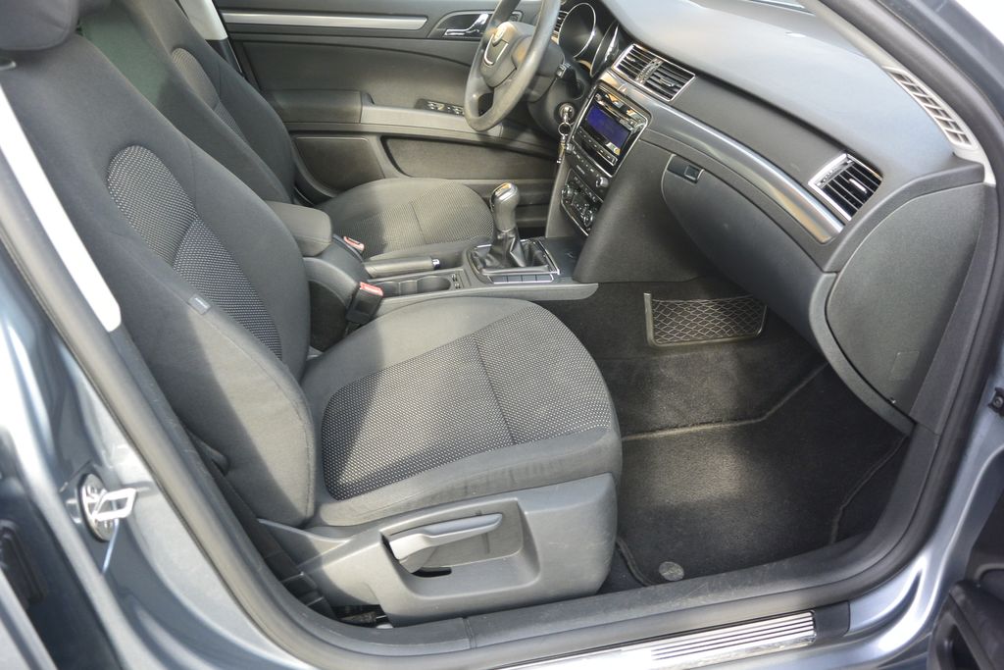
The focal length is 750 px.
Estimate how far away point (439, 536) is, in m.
0.905
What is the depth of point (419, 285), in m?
1.346
